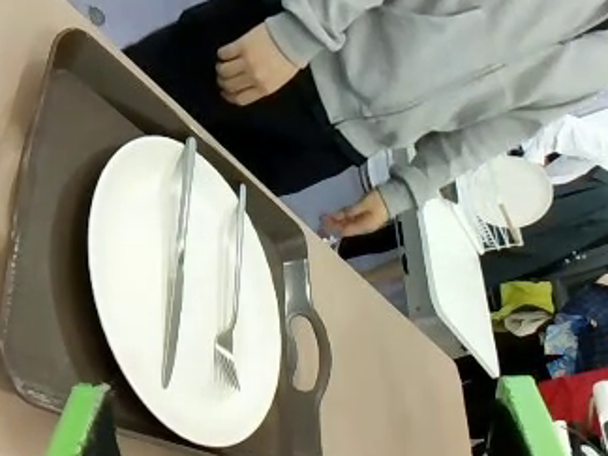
What's the camera depth reading for the tray at (42,218)? Roughly is fine.
Approximately 43 cm.
Who's closer to the camera, point (85,117) or point (36,376)?
Point (36,376).
Work out how far point (224,203) is from the tray at (42,218). Roughly is fine.
Approximately 22 cm.
Estimate the distance that separates point (85,117) and point (34,169). Roughly is fine.
Approximately 8 cm.
Farther one, point (134,141) or point (34,169)?
Point (134,141).
Quick sanity check: point (98,166) more than 30 cm out from the camera?
Yes.
Depth reading at point (224,203)? Roughly is fine.
Approximately 62 cm.
Camera-to-point (327,14) range? Roughly is fine.
Approximately 73 cm.
